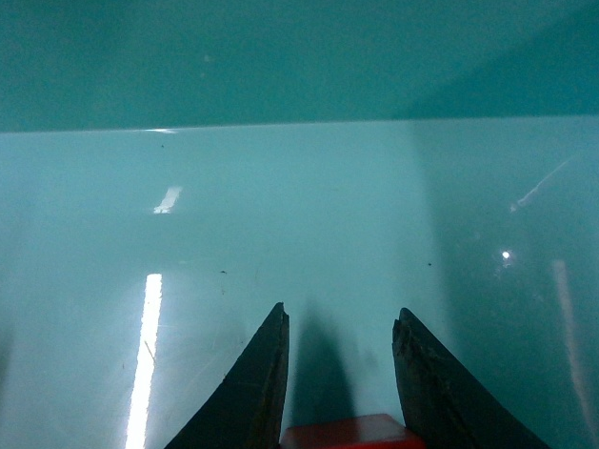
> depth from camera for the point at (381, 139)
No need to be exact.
5 inches.
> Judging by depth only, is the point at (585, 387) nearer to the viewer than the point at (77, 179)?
Yes.
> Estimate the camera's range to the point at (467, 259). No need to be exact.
5 inches.
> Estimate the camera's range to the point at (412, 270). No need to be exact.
5 inches.
